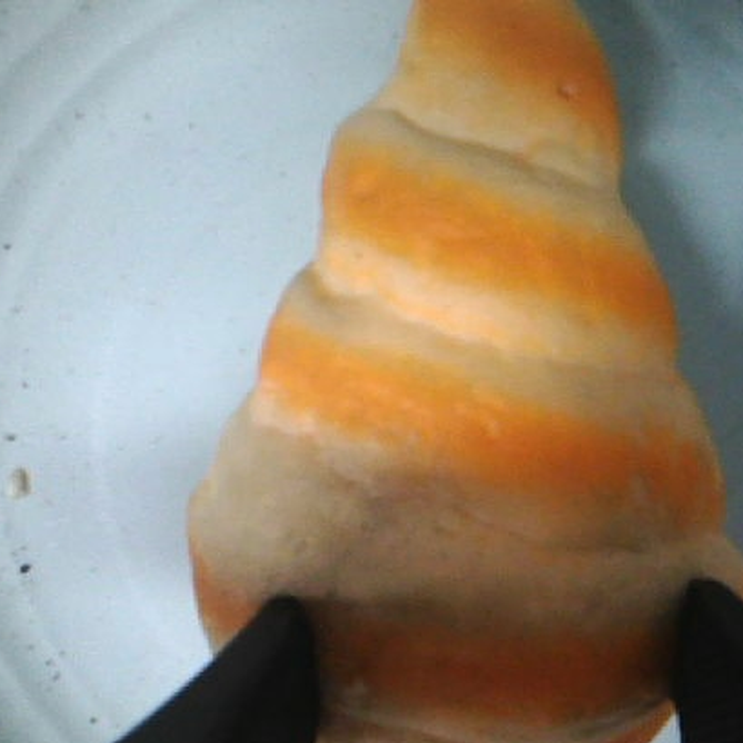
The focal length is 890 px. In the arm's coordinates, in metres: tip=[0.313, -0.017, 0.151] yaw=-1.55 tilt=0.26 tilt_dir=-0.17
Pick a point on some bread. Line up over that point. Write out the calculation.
Bread: at (467, 464)
Going straight down, the gripper lands at: (506, 658)
Offset right in the picture ≈ -0.004 m
Offset up in the picture ≈ 0.027 m
Picture right, in the arm's axes = (cos(yaw), sin(yaw)) = (cos(-1.55), sin(-1.55)) = (0.021, -1.000)
Picture up, in the arm's axes = (-sin(yaw), cos(yaw)) = (1.000, 0.021)
Move = offset right × picture right + offset up × picture up = -0.004 × (0.021, -1.000) + 0.027 × (1.000, 0.021) = (0.027, 0.005) m
Goal = tip + move = (0.313, -0.017) + (0.027, 0.005) = (0.340, -0.012) m
Distance to move = √(0.027² + 0.005²) = 0.027 m
Lined up before moving (within 0.02 m)? 0.027 ≥ 0.02, so no
